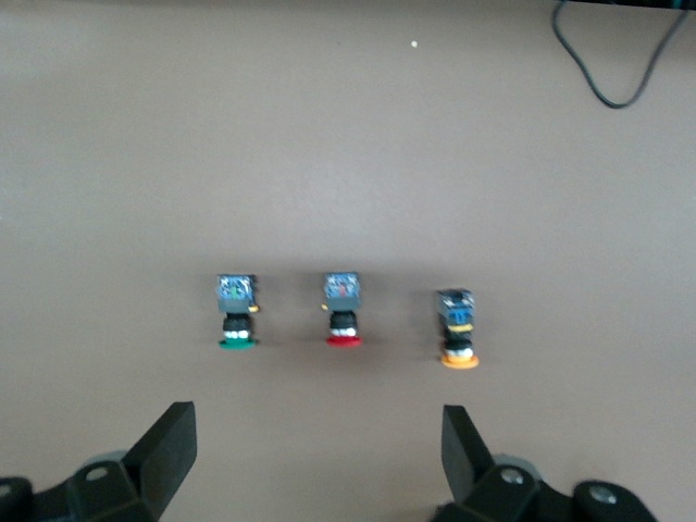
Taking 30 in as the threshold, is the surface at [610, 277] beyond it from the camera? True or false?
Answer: false
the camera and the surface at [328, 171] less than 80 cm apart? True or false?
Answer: true
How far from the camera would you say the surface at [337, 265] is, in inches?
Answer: approx. 18.2 in
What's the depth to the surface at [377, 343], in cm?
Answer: approx. 47.0 cm
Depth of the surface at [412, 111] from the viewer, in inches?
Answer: approx. 17.7 in
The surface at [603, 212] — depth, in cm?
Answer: approx. 46.0 cm
